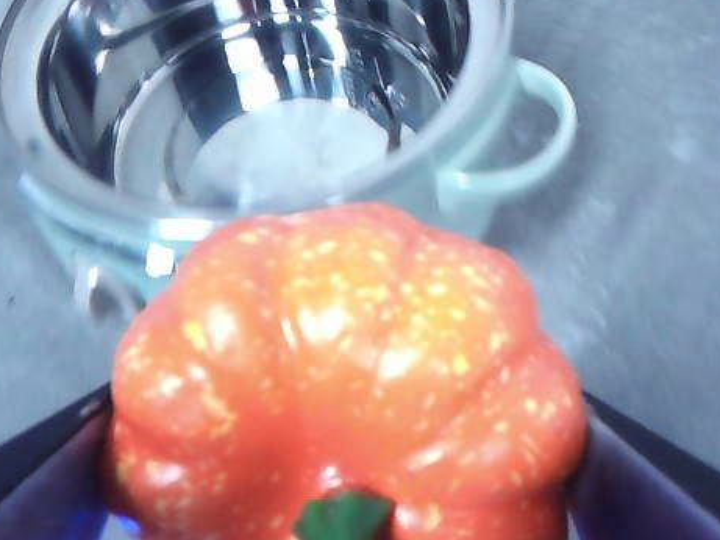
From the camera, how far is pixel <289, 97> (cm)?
46.0cm.
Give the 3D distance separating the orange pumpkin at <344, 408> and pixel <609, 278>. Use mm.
329mm.
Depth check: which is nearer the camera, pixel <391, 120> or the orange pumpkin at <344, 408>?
The orange pumpkin at <344, 408>.
